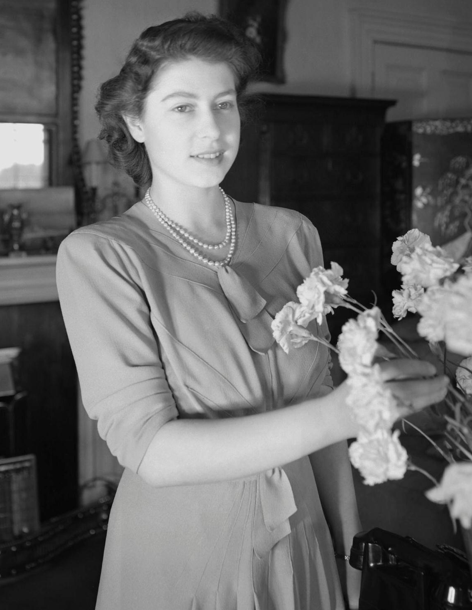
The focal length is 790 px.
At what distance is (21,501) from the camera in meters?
3.78

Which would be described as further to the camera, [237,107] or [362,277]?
[362,277]

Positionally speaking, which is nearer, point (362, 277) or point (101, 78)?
point (101, 78)

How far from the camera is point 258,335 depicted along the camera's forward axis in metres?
1.33

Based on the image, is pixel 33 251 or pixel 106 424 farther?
pixel 33 251

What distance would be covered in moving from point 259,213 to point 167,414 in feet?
1.77

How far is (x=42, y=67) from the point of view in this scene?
13.4ft

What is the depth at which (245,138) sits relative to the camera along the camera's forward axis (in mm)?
1731

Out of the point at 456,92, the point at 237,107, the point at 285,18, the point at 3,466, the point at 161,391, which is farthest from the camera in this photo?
the point at 456,92

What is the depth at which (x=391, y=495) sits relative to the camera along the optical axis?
304cm

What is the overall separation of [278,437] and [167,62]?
633 millimetres

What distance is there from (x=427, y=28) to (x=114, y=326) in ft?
17.1

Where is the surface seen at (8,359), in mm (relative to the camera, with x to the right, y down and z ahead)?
(-1125, 268, 3895)

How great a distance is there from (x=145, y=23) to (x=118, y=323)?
3602 millimetres

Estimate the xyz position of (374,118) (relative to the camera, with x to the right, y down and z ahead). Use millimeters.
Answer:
(880, -1185, 4996)

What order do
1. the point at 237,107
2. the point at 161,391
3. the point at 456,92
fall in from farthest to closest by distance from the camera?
the point at 456,92 > the point at 237,107 > the point at 161,391

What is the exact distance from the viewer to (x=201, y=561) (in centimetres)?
128

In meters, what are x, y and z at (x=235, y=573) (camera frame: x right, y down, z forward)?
(0.00, 0.43, 1.28)

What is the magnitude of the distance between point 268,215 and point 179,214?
210mm

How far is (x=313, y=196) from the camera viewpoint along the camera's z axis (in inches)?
188

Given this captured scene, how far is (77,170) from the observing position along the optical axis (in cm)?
421

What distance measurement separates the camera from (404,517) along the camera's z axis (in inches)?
117

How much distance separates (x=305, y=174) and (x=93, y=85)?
1351 millimetres
